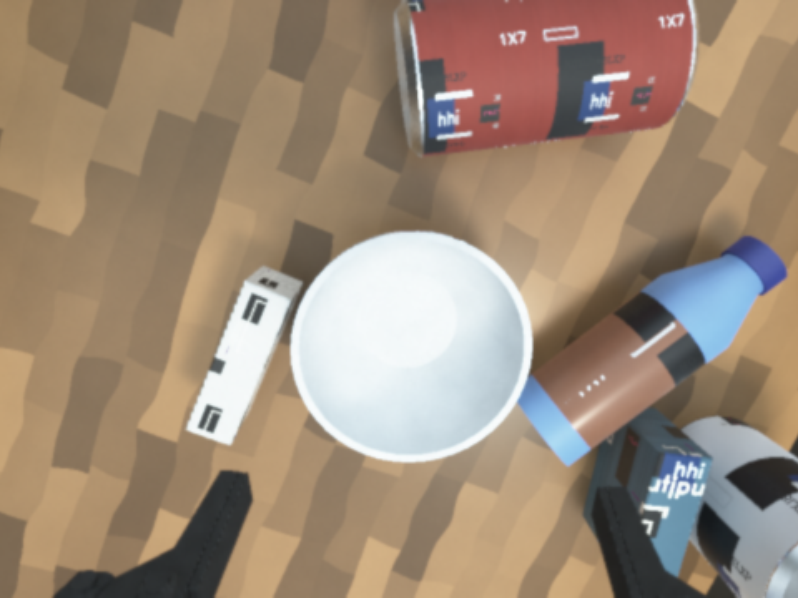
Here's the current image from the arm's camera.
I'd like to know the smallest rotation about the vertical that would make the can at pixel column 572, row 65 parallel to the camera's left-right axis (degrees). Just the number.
7
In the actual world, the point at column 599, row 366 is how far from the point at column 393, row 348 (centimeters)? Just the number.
11
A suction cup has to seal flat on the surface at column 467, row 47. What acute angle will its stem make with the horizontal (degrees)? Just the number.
79
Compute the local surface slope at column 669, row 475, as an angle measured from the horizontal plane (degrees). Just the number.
0
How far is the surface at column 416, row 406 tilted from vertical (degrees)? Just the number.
31
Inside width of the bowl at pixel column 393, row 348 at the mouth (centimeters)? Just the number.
10
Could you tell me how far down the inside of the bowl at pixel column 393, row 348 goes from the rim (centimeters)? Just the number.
5
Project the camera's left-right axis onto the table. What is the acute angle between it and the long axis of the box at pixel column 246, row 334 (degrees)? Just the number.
66
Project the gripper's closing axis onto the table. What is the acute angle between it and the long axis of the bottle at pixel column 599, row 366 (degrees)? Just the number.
40
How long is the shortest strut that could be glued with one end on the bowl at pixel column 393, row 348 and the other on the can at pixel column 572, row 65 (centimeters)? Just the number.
3
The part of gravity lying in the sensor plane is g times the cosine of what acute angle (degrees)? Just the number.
77
